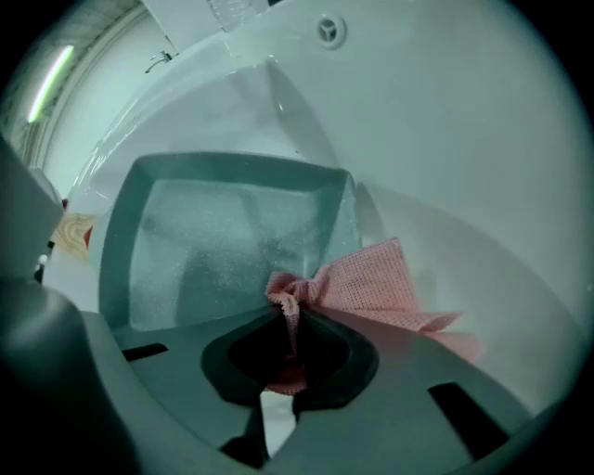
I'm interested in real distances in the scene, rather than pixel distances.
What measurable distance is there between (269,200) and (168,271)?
112mm

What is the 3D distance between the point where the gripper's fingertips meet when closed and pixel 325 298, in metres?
0.03

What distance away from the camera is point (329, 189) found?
0.13 meters

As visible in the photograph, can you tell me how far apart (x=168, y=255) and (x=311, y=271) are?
0.13 m

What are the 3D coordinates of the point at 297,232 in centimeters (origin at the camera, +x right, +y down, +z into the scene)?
(0.2, -0.3, 12.9)

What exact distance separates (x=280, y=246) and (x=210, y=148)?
6.00 inches

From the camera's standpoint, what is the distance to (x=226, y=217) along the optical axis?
0.386 feet

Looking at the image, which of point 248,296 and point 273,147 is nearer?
point 248,296

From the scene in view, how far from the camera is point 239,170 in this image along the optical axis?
4.60 inches

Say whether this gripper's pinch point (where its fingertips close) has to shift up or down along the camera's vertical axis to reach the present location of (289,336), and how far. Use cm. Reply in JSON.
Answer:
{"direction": "down", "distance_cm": 2.4}

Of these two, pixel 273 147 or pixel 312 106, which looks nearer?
pixel 312 106

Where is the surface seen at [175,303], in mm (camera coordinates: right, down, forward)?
(-102, 58, 91)

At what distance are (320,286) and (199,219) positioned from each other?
121 mm

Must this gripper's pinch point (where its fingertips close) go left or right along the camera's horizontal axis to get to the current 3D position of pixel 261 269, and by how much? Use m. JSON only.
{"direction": "left", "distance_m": 0.022}

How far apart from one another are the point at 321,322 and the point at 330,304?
3.4 centimetres

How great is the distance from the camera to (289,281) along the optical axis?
0.12 metres

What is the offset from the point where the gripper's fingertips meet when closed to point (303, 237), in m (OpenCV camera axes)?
(0.015, -0.051, 0.023)

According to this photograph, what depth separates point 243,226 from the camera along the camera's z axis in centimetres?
12.0

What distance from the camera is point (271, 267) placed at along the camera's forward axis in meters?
0.12

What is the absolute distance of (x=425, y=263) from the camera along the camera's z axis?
8.1 cm

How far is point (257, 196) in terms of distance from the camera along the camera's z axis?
12.9 cm

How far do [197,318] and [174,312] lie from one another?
2.2 cm

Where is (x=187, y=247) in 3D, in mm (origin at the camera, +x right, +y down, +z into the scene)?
(-93, 10, 103)

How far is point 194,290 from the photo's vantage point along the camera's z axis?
0.10m

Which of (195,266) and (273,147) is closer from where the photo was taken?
(195,266)
